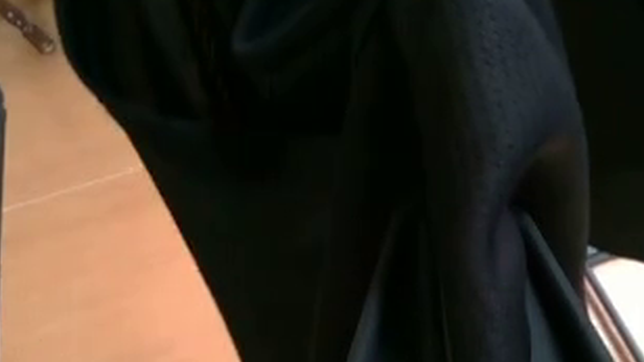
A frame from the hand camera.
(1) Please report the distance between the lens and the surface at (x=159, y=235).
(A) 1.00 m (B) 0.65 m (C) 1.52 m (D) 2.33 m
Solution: (C) 1.52 m
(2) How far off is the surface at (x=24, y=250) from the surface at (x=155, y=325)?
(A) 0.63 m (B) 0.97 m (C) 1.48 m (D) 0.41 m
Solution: (D) 0.41 m
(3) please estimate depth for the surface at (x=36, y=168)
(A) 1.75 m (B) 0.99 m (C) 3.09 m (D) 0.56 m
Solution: (A) 1.75 m
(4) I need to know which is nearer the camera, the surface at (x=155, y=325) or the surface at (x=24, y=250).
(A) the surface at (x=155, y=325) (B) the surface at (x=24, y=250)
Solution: (A) the surface at (x=155, y=325)
